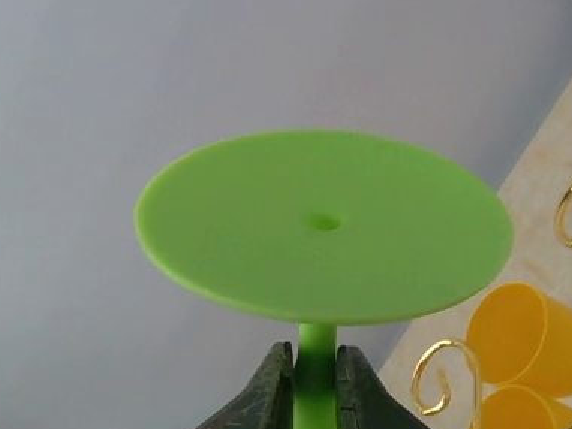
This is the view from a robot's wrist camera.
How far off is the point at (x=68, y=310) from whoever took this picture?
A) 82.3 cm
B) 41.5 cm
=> A)
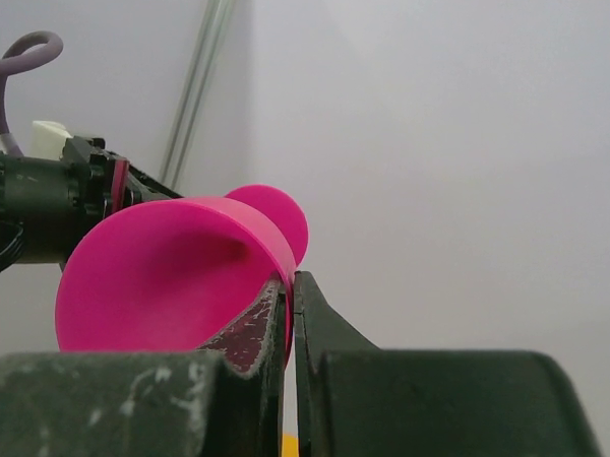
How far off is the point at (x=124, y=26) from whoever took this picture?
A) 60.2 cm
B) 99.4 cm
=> A)
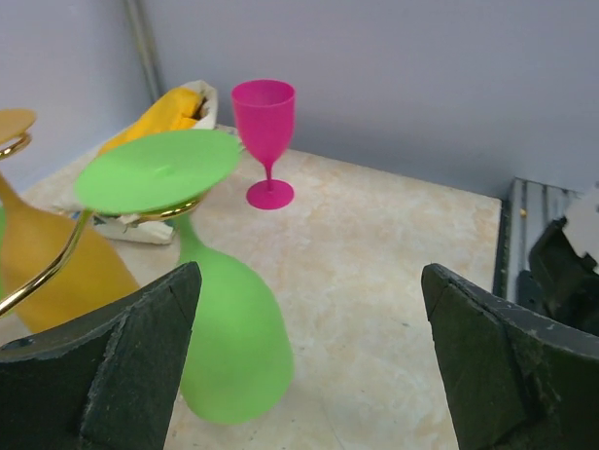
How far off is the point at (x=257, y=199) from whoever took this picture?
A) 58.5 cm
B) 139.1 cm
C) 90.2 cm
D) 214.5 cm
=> A)
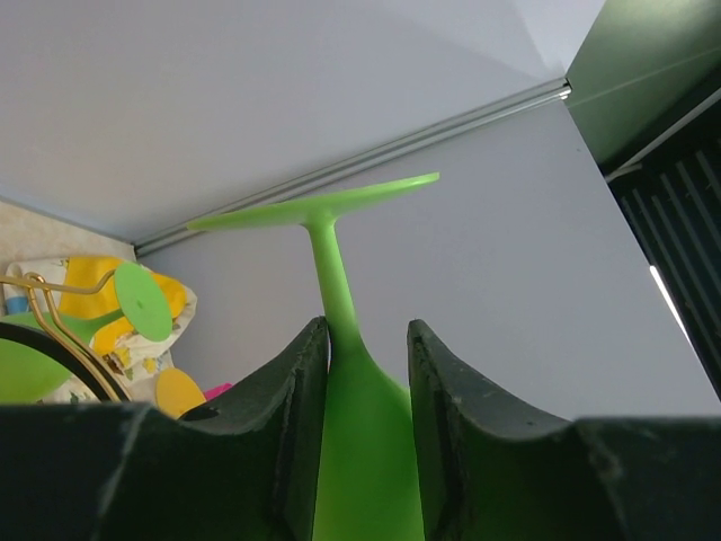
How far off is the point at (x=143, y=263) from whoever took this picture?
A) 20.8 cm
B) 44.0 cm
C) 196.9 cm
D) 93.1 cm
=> D)
